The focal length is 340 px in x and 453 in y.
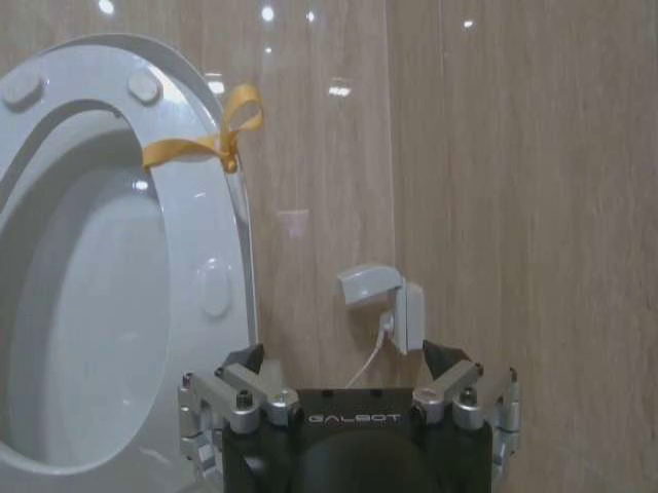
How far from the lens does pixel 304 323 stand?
68.9 cm

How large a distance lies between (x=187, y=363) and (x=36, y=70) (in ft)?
1.065

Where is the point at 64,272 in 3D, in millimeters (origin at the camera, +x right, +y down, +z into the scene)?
(-328, 21, 404)

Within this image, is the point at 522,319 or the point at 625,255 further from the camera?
the point at 522,319

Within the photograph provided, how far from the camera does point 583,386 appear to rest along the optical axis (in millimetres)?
308

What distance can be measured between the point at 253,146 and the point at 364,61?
11.19 inches

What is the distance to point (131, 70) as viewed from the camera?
406mm

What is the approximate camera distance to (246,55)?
719 millimetres

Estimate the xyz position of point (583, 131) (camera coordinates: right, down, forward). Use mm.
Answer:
(222, -79, 294)

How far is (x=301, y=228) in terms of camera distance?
69.9 cm

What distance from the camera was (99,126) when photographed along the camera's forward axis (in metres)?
0.409

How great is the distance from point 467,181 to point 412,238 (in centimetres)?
21.9

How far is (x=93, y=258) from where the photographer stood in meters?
0.414

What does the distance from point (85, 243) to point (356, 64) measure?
573mm

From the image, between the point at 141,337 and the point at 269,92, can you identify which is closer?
the point at 141,337

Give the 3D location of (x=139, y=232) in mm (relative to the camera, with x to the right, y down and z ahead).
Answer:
(-250, -17, 428)

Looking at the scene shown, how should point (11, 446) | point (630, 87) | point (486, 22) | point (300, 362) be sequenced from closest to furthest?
point (630, 87), point (11, 446), point (486, 22), point (300, 362)

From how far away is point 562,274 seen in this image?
32.4 cm

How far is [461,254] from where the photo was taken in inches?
20.23

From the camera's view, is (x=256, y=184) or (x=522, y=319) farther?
(x=256, y=184)

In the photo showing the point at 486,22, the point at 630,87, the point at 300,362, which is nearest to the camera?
the point at 630,87

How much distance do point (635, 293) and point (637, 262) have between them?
0.059 ft

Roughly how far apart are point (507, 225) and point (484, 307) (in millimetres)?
98
